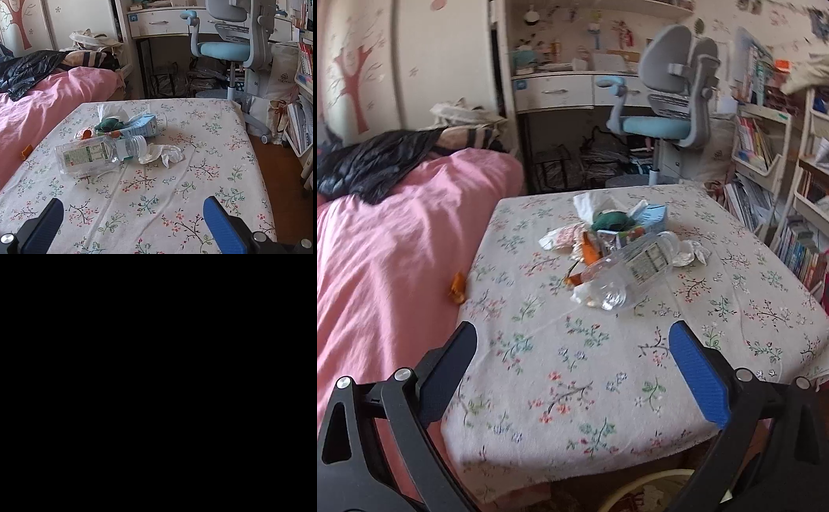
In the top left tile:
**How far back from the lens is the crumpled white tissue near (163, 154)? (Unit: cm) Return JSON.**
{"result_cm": 34.1}

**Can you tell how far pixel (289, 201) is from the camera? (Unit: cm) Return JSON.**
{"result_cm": 67.3}

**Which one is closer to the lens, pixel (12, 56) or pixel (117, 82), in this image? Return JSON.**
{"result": "pixel (117, 82)"}

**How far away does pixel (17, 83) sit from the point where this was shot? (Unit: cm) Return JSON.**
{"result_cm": 84.6}

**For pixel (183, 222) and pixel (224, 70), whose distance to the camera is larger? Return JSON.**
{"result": "pixel (224, 70)"}

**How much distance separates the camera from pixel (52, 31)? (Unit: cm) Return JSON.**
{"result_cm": 124.4}

